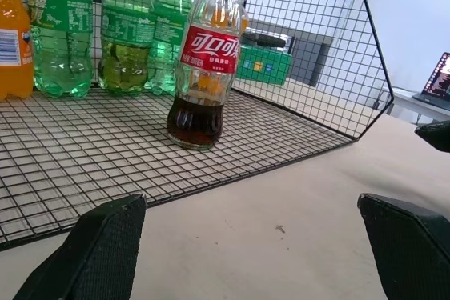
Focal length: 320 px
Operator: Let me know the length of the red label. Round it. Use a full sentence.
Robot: The estimate for the length of the red label is 2 inches.
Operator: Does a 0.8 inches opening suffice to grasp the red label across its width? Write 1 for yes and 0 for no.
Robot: 0
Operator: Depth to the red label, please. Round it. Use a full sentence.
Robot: The red label lies at roughly 11 inches from the camera.
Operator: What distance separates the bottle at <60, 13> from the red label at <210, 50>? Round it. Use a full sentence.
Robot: The vector from the bottle at <60, 13> to the red label at <210, 50> has a length of 6 inches.
